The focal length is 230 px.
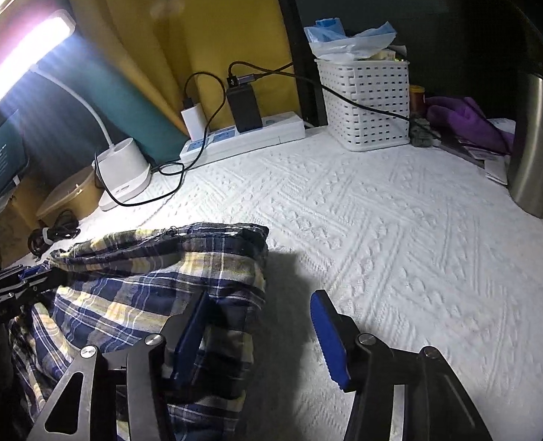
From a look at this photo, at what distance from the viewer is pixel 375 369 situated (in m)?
0.057

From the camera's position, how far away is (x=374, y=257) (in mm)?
157

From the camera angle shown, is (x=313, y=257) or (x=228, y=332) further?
(x=313, y=257)

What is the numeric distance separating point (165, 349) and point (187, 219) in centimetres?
18.8

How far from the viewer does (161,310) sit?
0.110 meters

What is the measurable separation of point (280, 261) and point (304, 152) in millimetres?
173

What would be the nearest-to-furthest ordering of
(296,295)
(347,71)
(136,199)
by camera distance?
(296,295)
(347,71)
(136,199)

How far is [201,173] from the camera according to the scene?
31.0 centimetres

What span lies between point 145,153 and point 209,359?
1.207 feet

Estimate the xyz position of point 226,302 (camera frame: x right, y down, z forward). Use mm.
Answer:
(-23, 42, 111)

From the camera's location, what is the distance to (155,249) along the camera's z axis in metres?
0.135

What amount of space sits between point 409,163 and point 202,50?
317 millimetres

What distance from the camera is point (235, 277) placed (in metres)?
0.119

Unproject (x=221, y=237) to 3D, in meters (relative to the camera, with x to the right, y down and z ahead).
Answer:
(-0.029, 0.010, 0.132)

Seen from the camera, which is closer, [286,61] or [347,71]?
[347,71]

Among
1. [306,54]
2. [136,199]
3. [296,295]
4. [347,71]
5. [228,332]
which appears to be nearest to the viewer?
[228,332]

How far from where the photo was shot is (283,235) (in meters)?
0.193

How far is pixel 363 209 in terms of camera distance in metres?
0.195

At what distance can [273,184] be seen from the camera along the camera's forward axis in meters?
0.251

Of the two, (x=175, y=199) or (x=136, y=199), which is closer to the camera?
(x=175, y=199)

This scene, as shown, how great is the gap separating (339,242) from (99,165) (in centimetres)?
38.3

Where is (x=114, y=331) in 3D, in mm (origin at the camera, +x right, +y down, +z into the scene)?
(-92, 64, 100)

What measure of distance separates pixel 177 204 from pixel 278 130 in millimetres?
174
